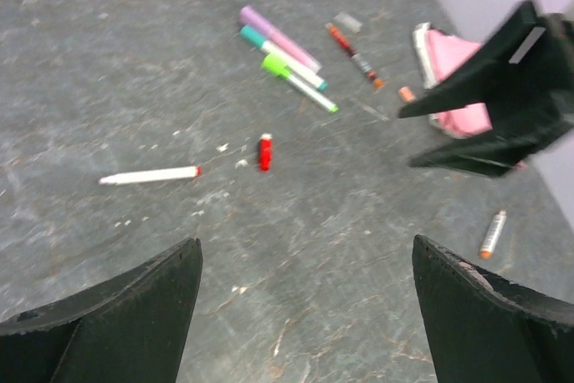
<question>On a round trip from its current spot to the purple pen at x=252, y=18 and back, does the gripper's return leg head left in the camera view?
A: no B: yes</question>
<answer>A</answer>
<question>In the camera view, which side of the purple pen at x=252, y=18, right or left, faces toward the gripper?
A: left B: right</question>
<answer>B</answer>
